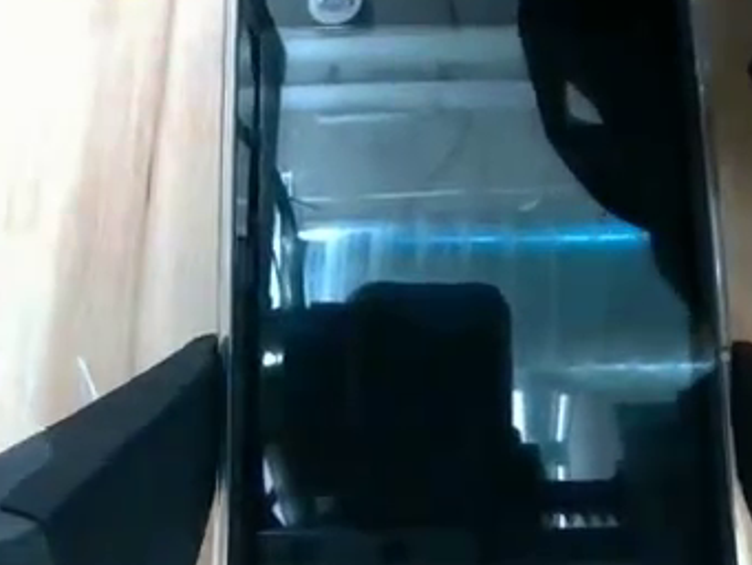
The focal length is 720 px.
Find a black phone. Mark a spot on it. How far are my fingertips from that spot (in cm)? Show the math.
Where the fingertips would meet: pixel (498, 384), depth: about 10.9 cm
Black phone: pixel (475, 259), depth: about 10.8 cm
Ahead = object depth - fingertip depth = 10.8 - 10.9 = -0.1 cm
Right of the fingertips: about -0.4 cm
Down from the fingertips: about -1.9 cm
Distance = sqrt(ahead^2 + right^2 + down^2) = sqrt((-0.1)^2 + (-0.4)^2 + (-1.9)^2) = 1.9 cm
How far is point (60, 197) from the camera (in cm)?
11.4
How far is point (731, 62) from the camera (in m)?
0.123
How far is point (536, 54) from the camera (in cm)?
11.2
